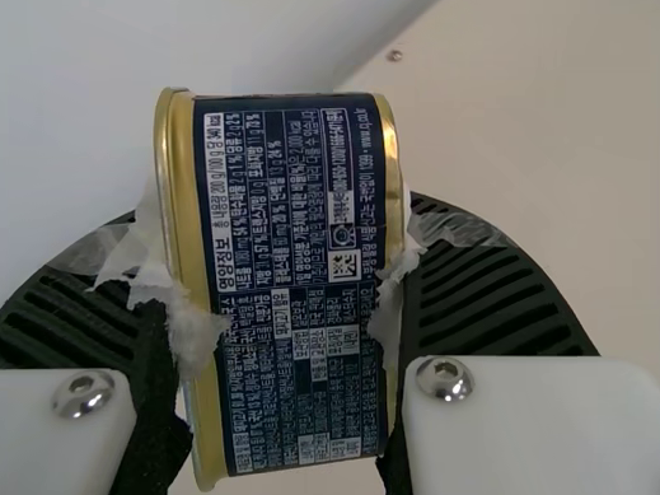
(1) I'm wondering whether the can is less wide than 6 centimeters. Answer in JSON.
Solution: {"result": true}
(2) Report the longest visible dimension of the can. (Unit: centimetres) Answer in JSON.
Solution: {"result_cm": 8.1}
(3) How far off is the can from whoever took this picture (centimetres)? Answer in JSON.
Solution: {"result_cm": 9.8}
